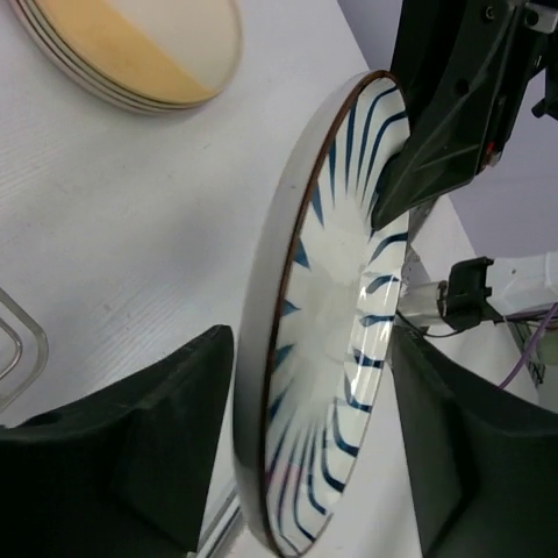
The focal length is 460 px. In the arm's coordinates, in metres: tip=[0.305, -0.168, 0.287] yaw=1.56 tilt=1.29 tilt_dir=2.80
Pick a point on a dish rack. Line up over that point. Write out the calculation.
Dish rack: at (1, 348)
Where the gripper would land: (40, 373)
Offset right in the image ≈ -0.025 m
Offset up in the image ≈ 0.018 m
Image right, in the arm's axes = (cos(yaw), sin(yaw)) = (cos(1.56), sin(1.56)) = (0.011, 1.000)
Image up, in the arm's axes = (-sin(yaw), cos(yaw)) = (-1.000, 0.011)
Move = offset right * image right + offset up * image up = -0.025 * (0.011, 1.000) + 0.018 * (-1.000, 0.011) = (-0.018, -0.025) m
Goal = tip + move = (0.305, -0.168) + (-0.018, -0.025) = (0.287, -0.193) m
Distance to move = sqrt((-0.018)^2 + (-0.025)^2) = 0.031 m
Lined up before moving (within 0.02 m)? 0.031 >= 0.02, so no
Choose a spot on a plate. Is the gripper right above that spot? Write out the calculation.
Plate: at (316, 297)
Where the gripper would land: (40, 373)
Offset right in the image ≈ 0.027 m
Offset up in the image ≈ 0.021 m
Image right, in the arm's axes = (cos(yaw), sin(yaw)) = (cos(1.56), sin(1.56)) = (0.011, 1.000)
Image up, in the arm's axes = (-sin(yaw), cos(yaw)) = (-1.000, 0.011)
Move = offset right * image right + offset up * image up = 0.027 * (0.011, 1.000) + 0.021 * (-1.000, 0.011) = (-0.021, 0.027) m
Goal = tip + move = (0.305, -0.168) + (-0.021, 0.027) = (0.284, -0.141) m
Distance to move = sqrt((-0.021)^2 + 0.027^2) = 0.034 m
Lined up (within 0.02 m)? 0.034 >= 0.02, so no
